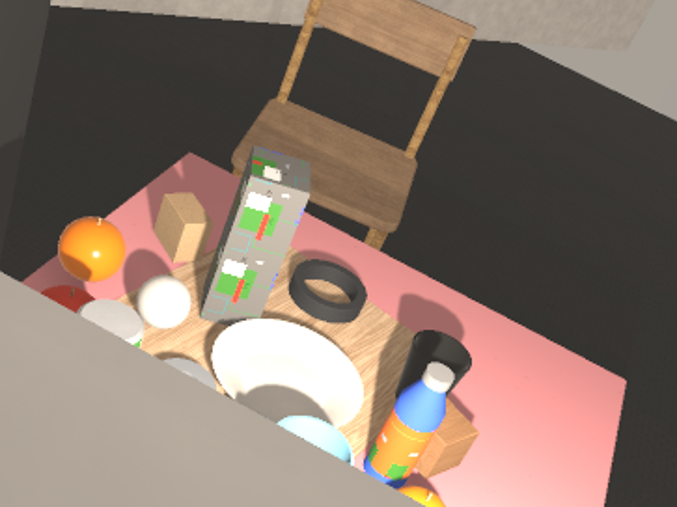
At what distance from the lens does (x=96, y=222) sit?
1146 mm

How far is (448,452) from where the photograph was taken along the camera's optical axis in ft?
3.579

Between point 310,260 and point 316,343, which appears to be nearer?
point 316,343

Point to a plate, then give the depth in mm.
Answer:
(286,371), 1159 mm

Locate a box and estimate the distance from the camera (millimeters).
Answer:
[183, 228], 1227 millimeters

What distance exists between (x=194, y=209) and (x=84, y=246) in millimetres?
176

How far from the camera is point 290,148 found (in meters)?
2.562

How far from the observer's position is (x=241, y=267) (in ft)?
3.759

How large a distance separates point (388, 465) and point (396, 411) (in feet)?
0.212

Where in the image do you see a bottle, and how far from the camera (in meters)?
(409, 427), 1.024 meters

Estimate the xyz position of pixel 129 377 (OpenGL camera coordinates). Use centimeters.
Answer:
(-7.8, -4.6, -36.9)

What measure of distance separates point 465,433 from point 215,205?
0.504 m

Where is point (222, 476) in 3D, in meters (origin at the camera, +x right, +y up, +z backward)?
(-0.043, -0.083, -0.370)

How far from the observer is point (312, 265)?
1317 millimetres

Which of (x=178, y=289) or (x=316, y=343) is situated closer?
(x=178, y=289)

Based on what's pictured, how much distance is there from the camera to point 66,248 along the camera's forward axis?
1131 millimetres

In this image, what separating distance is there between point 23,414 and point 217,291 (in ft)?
2.535

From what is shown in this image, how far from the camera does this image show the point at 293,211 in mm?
1105

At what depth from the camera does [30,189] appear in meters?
2.822

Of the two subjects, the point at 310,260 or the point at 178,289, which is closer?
the point at 178,289
